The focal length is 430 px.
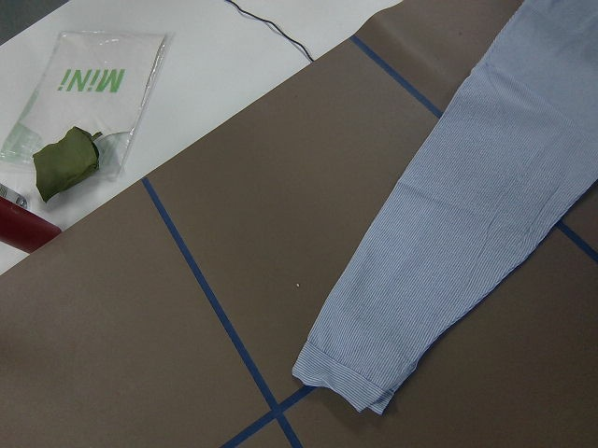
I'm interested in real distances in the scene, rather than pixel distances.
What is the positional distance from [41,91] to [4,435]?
2.355 feet

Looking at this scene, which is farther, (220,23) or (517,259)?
(220,23)

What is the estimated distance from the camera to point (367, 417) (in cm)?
48.3

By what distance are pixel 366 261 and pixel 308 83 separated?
1.004ft

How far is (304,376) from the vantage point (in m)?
0.504

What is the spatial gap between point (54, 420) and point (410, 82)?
0.669 m

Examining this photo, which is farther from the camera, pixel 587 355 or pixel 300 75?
pixel 300 75

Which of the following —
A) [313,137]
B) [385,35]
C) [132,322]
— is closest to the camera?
[132,322]

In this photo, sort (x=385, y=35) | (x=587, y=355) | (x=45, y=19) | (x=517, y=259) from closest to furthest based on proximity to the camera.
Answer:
(x=587, y=355), (x=517, y=259), (x=385, y=35), (x=45, y=19)

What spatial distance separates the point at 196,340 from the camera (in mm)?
556

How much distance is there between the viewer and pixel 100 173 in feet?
2.719

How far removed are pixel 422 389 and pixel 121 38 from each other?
937 mm

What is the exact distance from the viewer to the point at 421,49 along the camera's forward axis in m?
0.660

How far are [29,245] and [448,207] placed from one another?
64.0 centimetres

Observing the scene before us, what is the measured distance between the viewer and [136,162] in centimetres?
82.4

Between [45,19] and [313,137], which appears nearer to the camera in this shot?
[313,137]

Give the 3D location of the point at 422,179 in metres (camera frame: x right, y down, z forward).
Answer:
(0.163, -0.062, 0.576)

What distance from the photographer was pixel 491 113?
59.1 centimetres

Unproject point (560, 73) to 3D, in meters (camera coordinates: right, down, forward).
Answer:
(0.358, -0.211, 0.594)

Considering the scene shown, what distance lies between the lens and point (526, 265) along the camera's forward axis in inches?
20.07

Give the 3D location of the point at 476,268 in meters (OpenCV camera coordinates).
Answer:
(0.211, 0.050, 0.519)

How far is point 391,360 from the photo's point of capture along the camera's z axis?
1.604ft

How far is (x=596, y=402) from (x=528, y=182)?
25.9 centimetres
